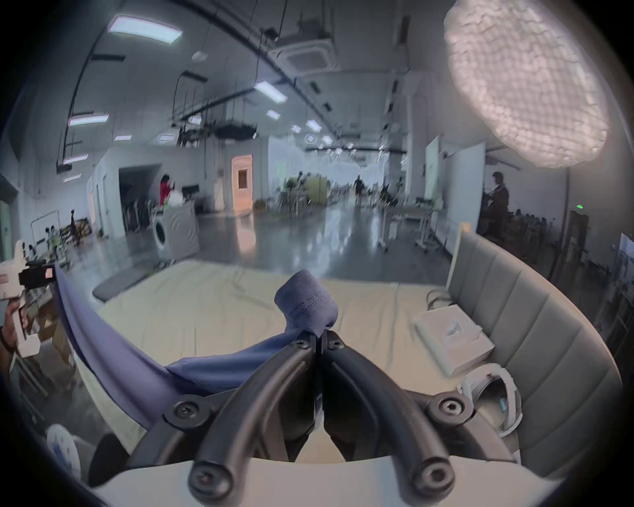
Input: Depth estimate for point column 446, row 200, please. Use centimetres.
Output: That's 302.5 cm.
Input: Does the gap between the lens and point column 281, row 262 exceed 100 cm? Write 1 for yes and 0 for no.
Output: 1
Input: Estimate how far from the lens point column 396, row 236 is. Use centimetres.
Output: About 361.2 cm from the camera.
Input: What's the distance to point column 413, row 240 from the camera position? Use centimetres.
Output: 357.7 cm, roughly.
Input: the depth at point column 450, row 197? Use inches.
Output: About 110.3 in.
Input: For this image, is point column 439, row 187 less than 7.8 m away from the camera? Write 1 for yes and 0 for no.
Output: 1
